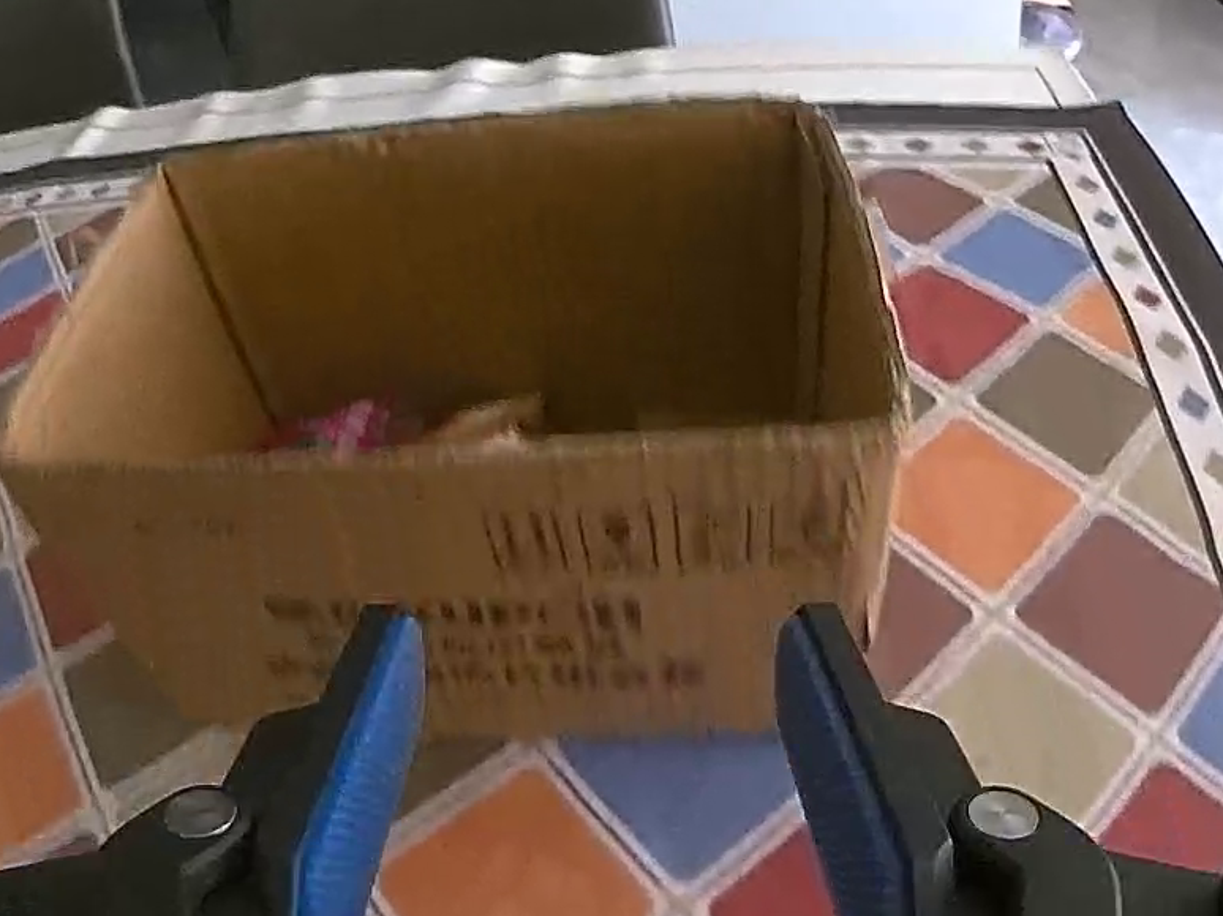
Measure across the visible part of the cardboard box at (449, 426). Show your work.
Physical size ≈ 19.7 cm
Edge pixels: (443, 123), (456, 729)
Apparent size = √((456 - 443)² + (729 - 123)²) = 606 px
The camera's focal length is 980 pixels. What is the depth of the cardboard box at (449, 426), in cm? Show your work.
Depth = focal length · physical size / apparent size = 980 · 19.7 / 606 = 31.9 cm
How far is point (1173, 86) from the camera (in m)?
2.12
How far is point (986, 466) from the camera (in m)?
0.37
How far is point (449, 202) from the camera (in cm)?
32.9
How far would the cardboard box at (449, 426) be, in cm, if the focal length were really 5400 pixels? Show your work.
Depth = focal length · physical size / apparent size = 5400 · 19.7 / 606 = 175.5 cm
